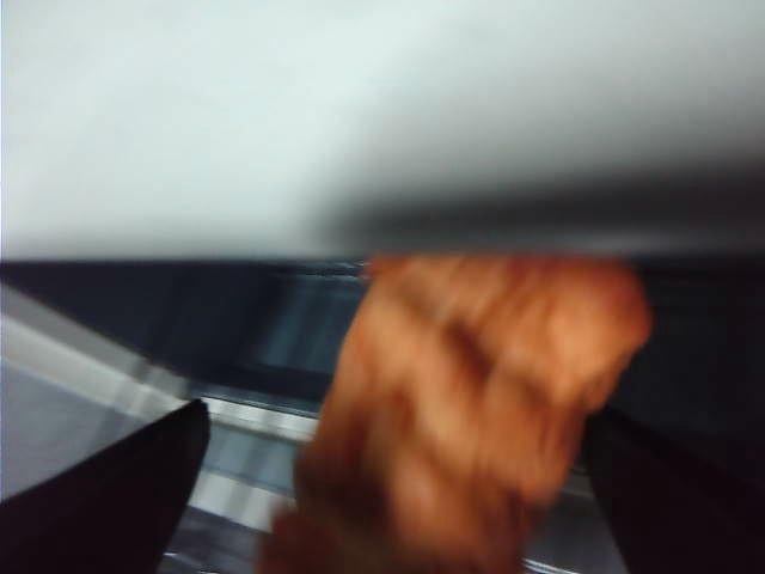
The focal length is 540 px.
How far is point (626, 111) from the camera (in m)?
0.071
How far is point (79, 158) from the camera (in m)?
0.114
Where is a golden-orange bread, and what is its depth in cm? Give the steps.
Position in the image: (476, 361)
Edge pixels: (337, 369), (576, 455)
Size in the image = √((576 - 337)² + (455 - 369)²) = 254 px
True size ≈ 5.7 cm
Depth = focal length × true size / size in the image = 540 × 5.7 / 254 = 12.1 cm
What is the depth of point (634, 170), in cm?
8.1
